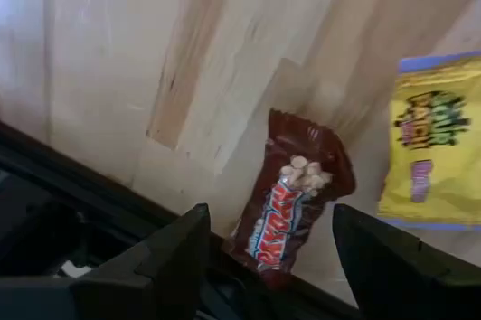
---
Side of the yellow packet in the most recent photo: right.
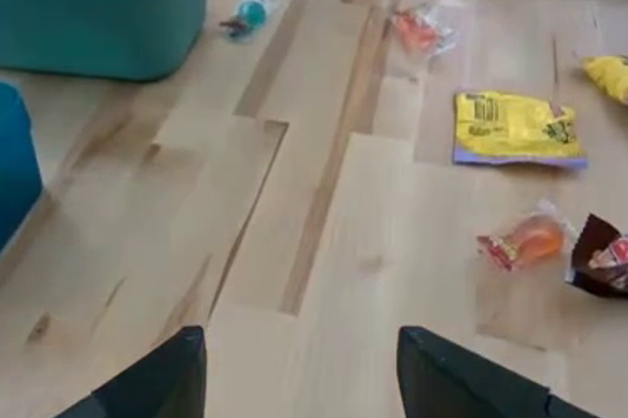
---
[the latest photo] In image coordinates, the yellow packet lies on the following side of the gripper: right.
